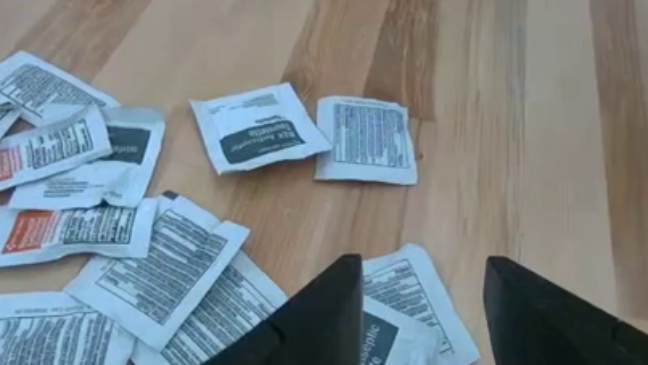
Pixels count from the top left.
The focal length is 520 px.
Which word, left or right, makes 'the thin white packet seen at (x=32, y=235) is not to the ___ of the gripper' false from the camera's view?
left
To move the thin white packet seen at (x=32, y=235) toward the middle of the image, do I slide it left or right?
right
